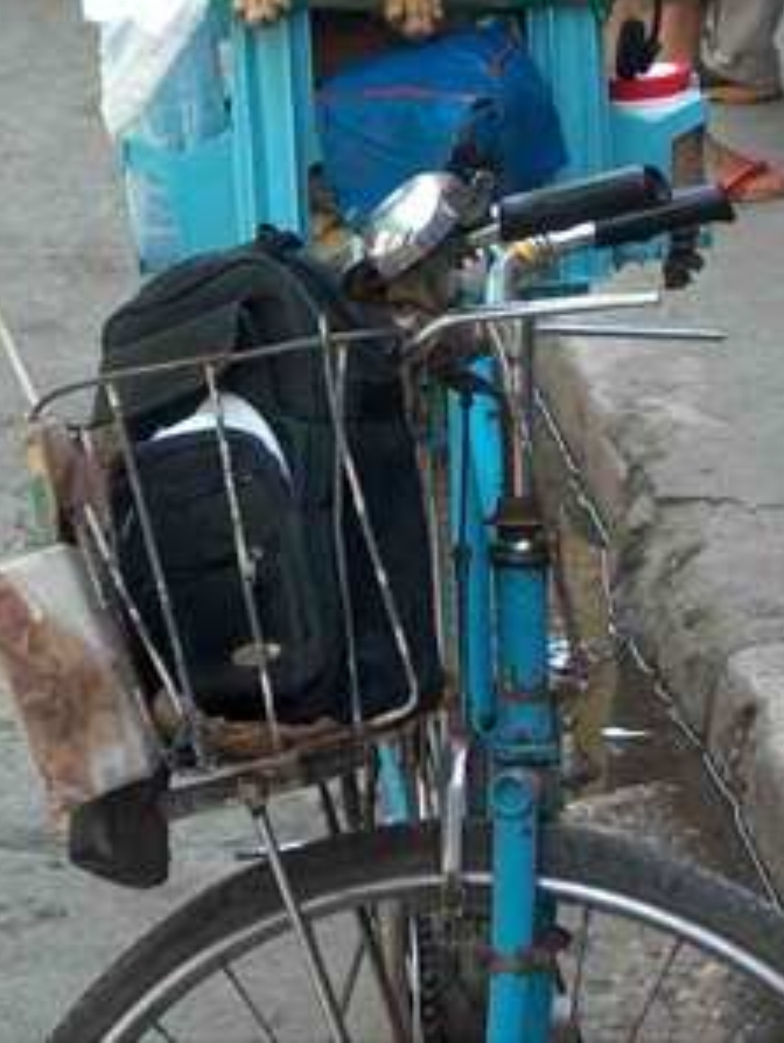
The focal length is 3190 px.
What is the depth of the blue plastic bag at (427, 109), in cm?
349.4
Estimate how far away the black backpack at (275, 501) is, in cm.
240.2
